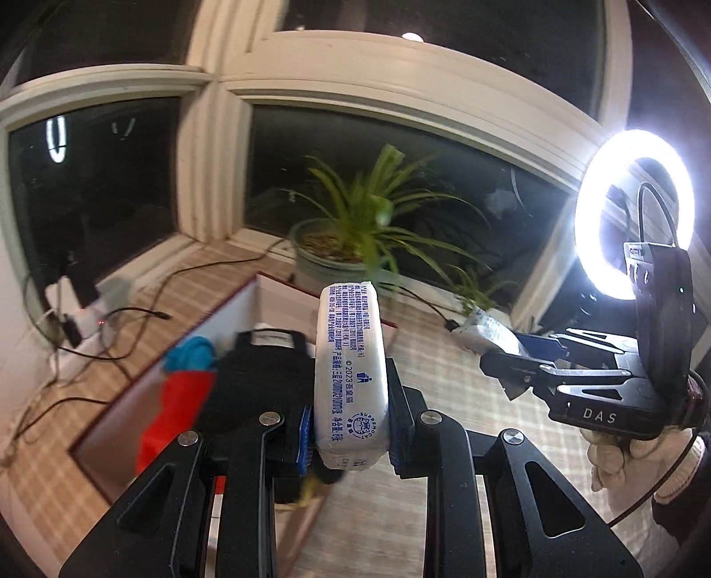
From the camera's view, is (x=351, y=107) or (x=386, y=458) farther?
(x=351, y=107)

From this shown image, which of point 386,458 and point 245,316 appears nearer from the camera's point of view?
point 386,458

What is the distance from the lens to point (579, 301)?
32.3 centimetres

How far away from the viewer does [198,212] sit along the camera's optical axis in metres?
0.50

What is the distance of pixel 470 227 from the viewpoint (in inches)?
17.76

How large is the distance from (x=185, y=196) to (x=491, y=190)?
0.59m

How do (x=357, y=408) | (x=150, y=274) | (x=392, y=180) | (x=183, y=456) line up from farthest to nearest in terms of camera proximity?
(x=150, y=274), (x=392, y=180), (x=357, y=408), (x=183, y=456)

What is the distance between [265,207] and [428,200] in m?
0.34

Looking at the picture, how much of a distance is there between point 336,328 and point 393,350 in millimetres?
319

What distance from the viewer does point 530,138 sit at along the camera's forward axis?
293mm

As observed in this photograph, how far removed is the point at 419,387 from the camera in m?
0.36

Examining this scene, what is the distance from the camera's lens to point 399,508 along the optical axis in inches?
8.57

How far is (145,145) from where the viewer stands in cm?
32.6

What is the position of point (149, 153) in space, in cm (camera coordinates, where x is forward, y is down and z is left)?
(34.4, -26.0, 36.5)

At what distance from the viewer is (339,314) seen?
0.369 ft

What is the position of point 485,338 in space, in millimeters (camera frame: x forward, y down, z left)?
(170, 29, -93)

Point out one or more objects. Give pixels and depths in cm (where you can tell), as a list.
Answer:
- lit ring light (635, 217)
- dark red box (146, 377): 18.3 cm
- charger (75, 320)
- white tissue pack (350, 377): 9.1 cm

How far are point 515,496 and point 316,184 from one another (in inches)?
21.04
